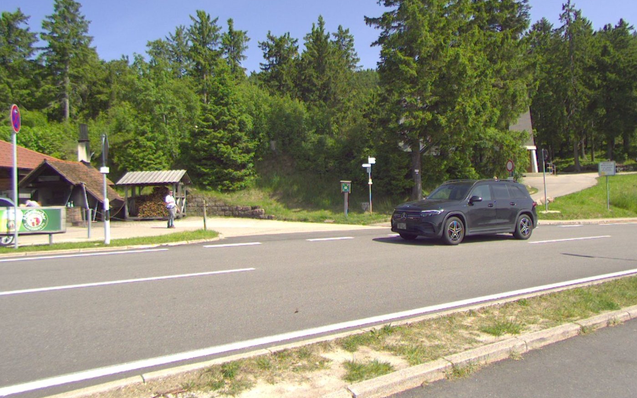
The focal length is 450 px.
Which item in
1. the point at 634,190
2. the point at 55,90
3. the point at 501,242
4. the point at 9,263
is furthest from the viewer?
the point at 55,90

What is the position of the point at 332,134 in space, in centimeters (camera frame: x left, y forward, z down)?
(-105, 3504, -489)

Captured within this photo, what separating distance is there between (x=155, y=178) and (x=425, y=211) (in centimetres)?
1876

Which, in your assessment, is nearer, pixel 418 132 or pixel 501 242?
pixel 501 242

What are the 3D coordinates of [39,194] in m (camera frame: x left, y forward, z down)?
(16.99, 26.96, -0.25)

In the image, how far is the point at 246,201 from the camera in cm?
2808

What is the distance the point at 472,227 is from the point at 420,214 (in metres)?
1.41

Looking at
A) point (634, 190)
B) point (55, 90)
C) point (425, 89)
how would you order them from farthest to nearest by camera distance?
point (55, 90) > point (634, 190) > point (425, 89)

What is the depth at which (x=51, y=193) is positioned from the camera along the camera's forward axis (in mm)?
26911

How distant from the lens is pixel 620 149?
237ft

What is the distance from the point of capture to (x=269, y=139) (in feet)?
104

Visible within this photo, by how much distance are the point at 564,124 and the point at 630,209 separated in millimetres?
37193

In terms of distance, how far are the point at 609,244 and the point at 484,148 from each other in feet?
85.3

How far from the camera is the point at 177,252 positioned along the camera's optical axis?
364 inches

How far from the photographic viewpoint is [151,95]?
2989cm

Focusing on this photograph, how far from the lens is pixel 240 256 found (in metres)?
8.75

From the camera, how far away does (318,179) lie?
29292 millimetres

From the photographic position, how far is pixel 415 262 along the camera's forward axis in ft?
27.2

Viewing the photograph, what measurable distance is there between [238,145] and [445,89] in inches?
577

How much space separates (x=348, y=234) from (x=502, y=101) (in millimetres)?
23371

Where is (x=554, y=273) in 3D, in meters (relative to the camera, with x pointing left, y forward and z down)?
(-3.83, 7.42, 1.16)

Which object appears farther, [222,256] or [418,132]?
[418,132]
